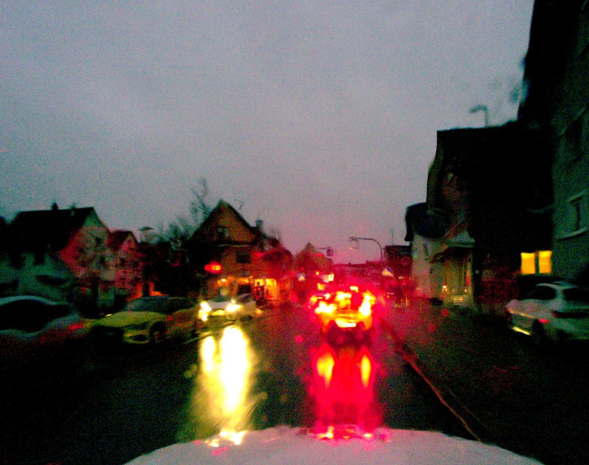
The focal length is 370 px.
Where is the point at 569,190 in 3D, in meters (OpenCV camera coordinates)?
(8.72, -1.31, 11.35)

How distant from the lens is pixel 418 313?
1826cm

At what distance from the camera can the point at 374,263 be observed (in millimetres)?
32165

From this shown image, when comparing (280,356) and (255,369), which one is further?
(280,356)

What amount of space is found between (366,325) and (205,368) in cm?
523

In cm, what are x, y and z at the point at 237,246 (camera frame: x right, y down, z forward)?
(-701, 188, 4659)

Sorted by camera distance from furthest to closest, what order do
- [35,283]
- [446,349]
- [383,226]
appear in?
1. [35,283]
2. [383,226]
3. [446,349]

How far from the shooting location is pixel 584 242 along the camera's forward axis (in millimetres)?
10165

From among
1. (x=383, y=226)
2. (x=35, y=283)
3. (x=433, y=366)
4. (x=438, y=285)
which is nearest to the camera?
(x=433, y=366)

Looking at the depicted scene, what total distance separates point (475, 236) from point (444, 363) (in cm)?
1303

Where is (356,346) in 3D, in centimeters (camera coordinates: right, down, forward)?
(161, 289, 908)

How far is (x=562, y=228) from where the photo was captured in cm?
1183

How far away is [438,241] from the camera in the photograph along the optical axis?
30.5 meters

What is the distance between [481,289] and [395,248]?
981 centimetres

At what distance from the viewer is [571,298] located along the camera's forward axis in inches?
255

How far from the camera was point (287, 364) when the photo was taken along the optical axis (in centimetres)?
720

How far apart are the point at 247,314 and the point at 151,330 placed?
31.1ft

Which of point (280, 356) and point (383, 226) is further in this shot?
point (383, 226)

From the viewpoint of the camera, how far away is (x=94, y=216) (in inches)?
1726

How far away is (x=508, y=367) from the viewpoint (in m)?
6.02

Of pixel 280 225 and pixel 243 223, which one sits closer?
pixel 280 225

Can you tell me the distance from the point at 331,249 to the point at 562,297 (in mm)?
32568

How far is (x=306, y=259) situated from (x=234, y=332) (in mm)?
22196
